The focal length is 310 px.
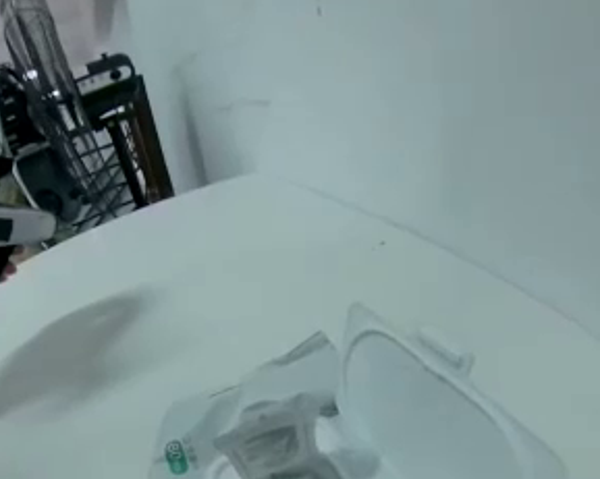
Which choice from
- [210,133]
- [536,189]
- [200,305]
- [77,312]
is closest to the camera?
[536,189]

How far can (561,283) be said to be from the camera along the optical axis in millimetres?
208

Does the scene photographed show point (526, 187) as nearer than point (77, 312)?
Yes

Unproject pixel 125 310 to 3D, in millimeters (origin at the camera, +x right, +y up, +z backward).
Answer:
(-177, -62, -290)

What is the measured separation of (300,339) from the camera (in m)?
0.221

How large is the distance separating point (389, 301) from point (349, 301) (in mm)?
32

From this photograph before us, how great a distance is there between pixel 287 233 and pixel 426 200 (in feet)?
0.529

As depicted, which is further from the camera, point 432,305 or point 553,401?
point 432,305

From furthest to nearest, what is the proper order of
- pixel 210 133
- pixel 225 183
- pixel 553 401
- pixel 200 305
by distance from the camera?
pixel 210 133 → pixel 225 183 → pixel 200 305 → pixel 553 401

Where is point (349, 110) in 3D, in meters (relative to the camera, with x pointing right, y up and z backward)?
(0.058, 0.156, -0.390)

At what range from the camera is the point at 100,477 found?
0.129m

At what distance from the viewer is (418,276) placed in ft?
0.904

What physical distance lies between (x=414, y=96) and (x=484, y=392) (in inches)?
10.67

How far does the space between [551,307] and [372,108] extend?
0.880 feet

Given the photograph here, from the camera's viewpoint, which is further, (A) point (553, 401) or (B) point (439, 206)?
(B) point (439, 206)

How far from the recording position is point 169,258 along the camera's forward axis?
376 millimetres

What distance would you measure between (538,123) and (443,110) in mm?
89

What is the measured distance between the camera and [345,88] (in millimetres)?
384

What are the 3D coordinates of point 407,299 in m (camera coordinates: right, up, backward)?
(0.089, -0.046, -0.247)

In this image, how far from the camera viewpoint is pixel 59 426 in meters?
0.167

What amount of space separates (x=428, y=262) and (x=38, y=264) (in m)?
0.589

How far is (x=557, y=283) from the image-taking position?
0.211 meters

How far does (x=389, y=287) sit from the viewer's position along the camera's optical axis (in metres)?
0.266
